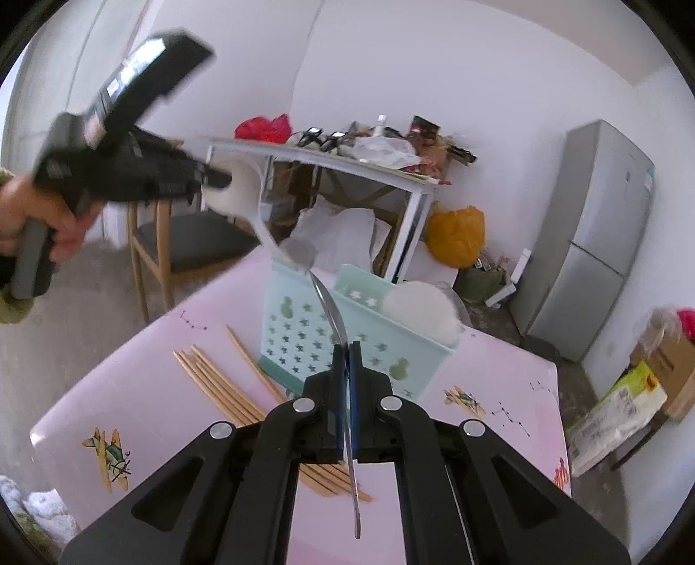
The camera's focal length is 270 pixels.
pixel [465, 354] distance from viewpoint: 41.7 centimetres
lens-to-pixel [398, 172] distance: 82.1 centimetres
viewer distance to pixel [199, 304]: 36.1 centimetres
